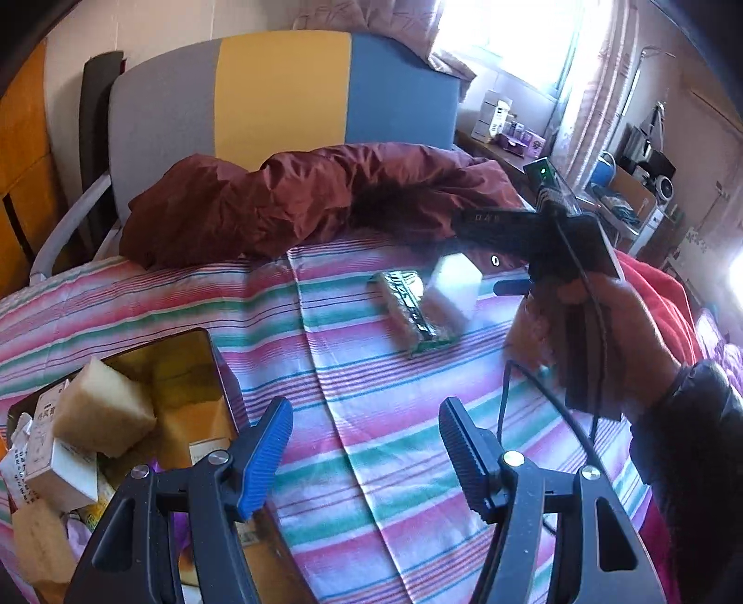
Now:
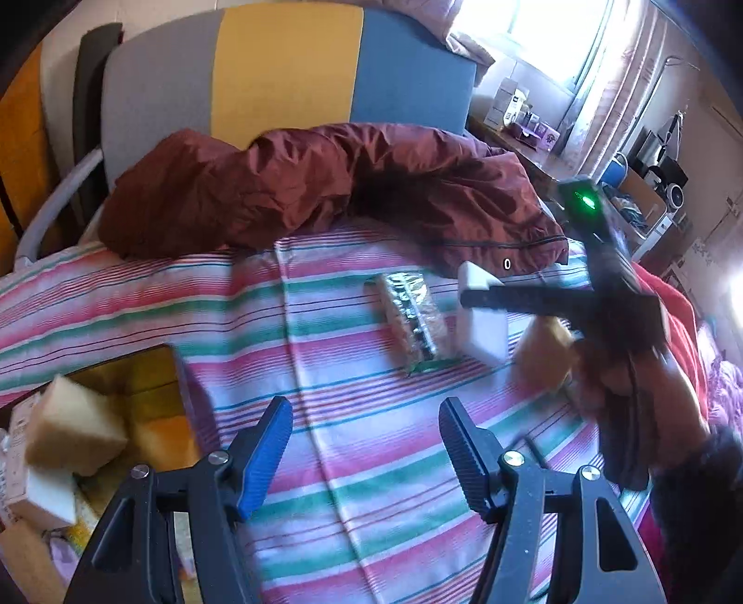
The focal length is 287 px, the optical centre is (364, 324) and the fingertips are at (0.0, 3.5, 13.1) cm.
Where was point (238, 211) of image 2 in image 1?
[255, 223]
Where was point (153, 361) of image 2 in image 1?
[186, 347]
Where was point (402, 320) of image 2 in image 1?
[402, 309]
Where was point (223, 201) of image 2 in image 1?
[243, 215]
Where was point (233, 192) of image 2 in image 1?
[251, 206]
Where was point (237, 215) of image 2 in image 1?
[255, 227]
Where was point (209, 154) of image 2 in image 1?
[224, 174]
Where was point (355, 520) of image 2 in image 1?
[369, 484]
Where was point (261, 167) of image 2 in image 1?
[274, 183]
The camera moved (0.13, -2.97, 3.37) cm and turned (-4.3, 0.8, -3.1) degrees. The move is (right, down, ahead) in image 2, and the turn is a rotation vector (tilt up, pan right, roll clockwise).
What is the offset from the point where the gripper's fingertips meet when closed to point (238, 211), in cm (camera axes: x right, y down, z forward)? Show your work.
Same point in image 1: (255, 223)
Lens distortion: too large to triangulate
Estimated depth ≈ 21.2 cm
Right of the camera ≈ -10.7 cm
Down from the camera ≈ -9.6 cm
From the fingertips = (right, down, depth) - fingertips = (-10.7, -9.6, 21.2) - (0.0, 3.5, 13.1) = (-10.7, -13.1, 8.1) cm
If I closed now, would that point be between the fingertips? no
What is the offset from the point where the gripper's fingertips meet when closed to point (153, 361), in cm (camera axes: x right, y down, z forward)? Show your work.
Same point in image 1: (186, 347)
Lens distortion: too large to triangulate
Estimated depth ≈ 15.3 cm
Right of the camera ≈ -14.2 cm
Down from the camera ≈ 2.4 cm
From the fingertips = (right, down, depth) - fingertips = (-14.2, 2.4, 15.3) - (0.0, 3.5, 13.1) = (-14.2, -1.1, 2.2) cm
If I closed now, would that point be between the fingertips? no
